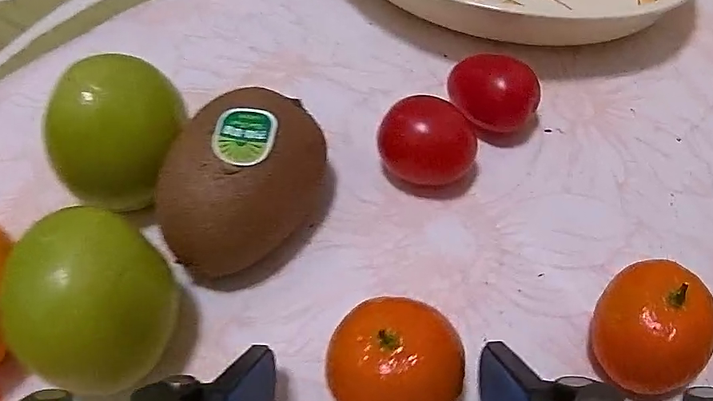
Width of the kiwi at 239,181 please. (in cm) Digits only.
6.0
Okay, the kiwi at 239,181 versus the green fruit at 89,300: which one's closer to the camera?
green fruit
